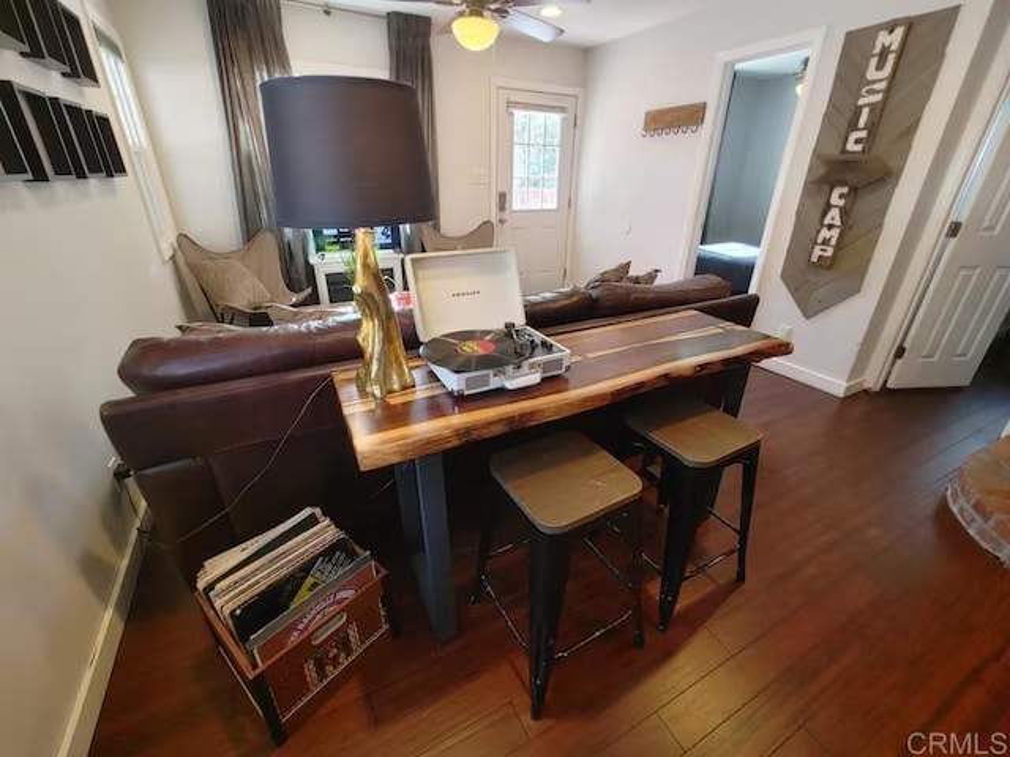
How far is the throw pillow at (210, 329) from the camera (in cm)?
148.3
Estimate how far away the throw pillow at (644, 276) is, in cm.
222.3
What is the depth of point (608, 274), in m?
2.25
